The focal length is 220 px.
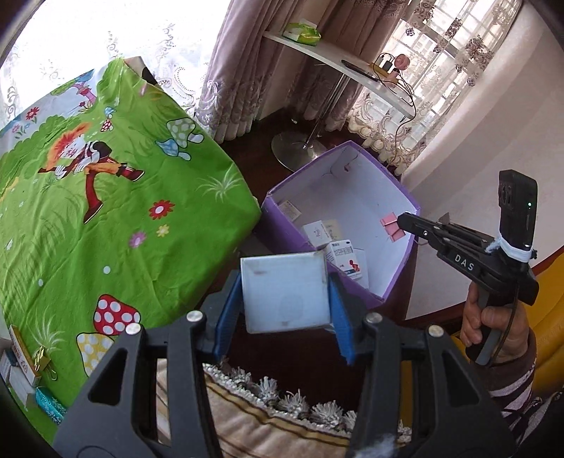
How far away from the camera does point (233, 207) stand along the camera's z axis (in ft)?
0.94

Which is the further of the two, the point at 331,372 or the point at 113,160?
the point at 331,372

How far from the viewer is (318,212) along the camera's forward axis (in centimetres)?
47.2

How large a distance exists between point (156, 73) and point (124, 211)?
28.25 inches

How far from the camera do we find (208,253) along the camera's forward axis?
0.24 meters

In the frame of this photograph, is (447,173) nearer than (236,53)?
No

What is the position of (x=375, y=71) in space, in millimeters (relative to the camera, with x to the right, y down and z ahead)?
(481, -788, 880)

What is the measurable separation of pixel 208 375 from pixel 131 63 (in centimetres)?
48.6

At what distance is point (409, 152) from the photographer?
4.455ft

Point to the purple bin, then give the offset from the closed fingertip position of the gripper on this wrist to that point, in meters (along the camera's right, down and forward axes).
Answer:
[405,254], offset (0.224, 0.030, 0.227)

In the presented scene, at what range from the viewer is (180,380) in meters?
0.04

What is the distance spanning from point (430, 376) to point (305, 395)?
886 millimetres

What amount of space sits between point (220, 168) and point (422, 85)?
4.885 ft

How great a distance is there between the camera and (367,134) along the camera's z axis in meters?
1.49

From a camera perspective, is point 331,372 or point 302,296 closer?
point 302,296

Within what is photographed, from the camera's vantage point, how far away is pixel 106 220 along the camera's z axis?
21.2 centimetres

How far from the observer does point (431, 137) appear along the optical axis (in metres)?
1.17

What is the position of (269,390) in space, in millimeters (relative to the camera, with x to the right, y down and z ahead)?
(-16, 174, 169)

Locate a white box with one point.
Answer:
(287, 292)
